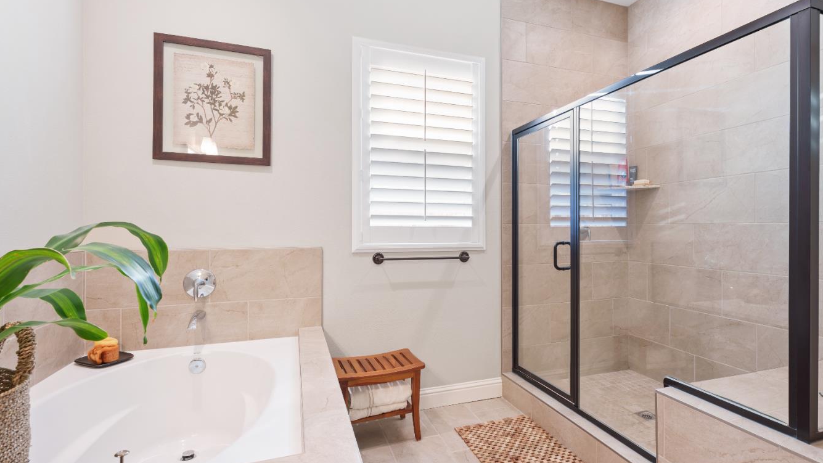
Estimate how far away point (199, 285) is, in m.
2.232
